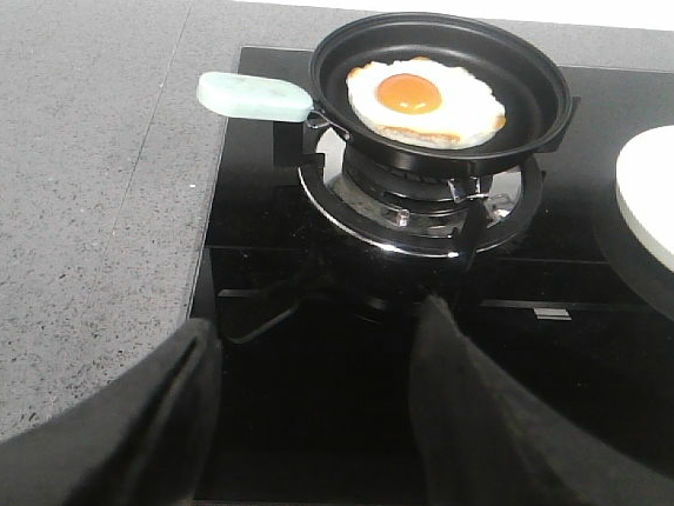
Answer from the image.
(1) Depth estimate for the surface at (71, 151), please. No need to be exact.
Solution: I'd say 43 cm.
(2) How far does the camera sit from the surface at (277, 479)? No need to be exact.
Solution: 28 cm, roughly.
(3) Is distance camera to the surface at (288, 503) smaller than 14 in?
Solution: Yep.
